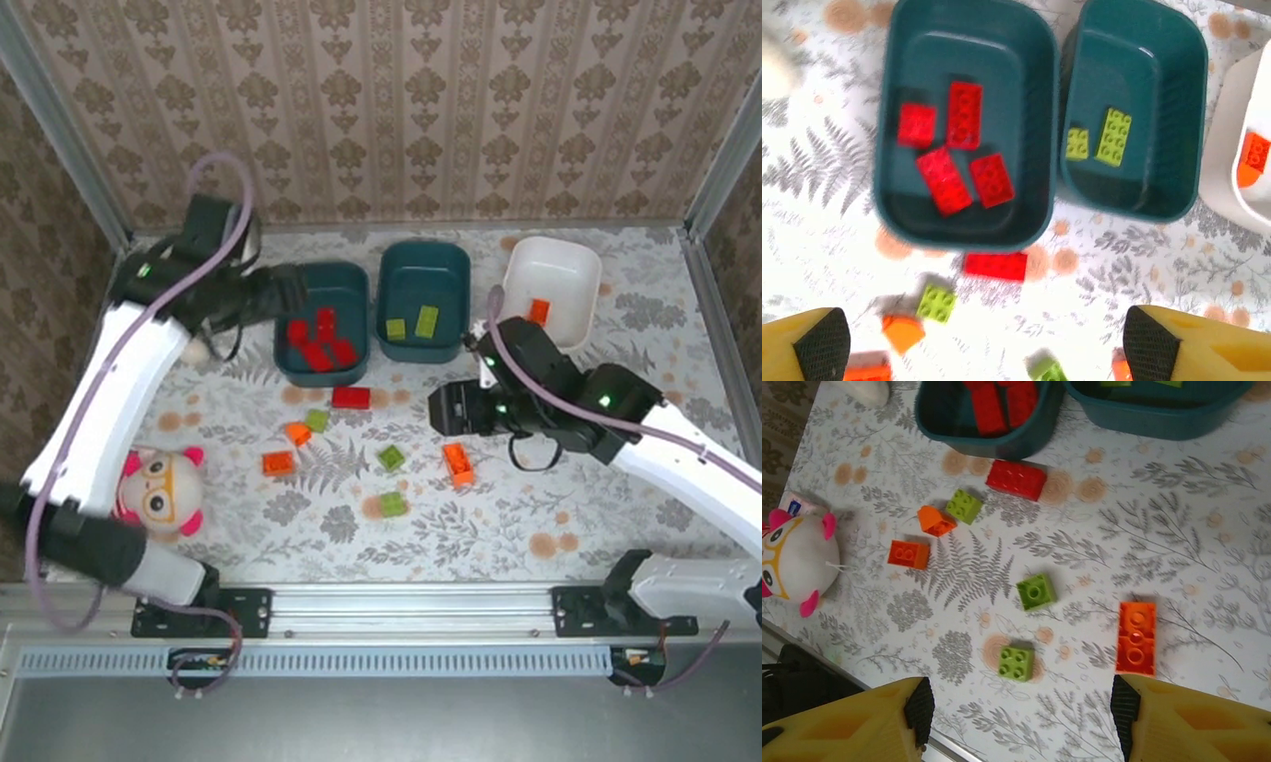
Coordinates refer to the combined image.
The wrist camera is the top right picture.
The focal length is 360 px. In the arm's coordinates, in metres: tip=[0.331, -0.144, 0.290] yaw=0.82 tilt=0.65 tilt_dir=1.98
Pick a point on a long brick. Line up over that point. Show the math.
Long brick: pixel (995, 265)
Going straight down, the gripper lands at: (904, 263)
Gap right in the image: about 0.090 m
Gap up in the image: about -0.004 m
Image right, in the arm's axes = (cos(yaw), sin(yaw)) = (cos(0.82), sin(0.82)) = (0.682, 0.731)
Image up, in the arm's axes = (-sin(yaw), cos(yaw)) = (-0.731, 0.682)
Move = gap right * image right + gap up * image up = 0.090 * (0.682, 0.731) + (-0.004) * (-0.731, 0.682) = (0.064, 0.063) m
Goal = tip + move = (0.331, -0.144) + (0.064, 0.063) = (0.395, -0.081) m
Length of the move = sqrt(0.064^2 + 0.063^2) = 0.090 m
Lined up before moving (within 0.02 m)? 0.090 >= 0.02, so no
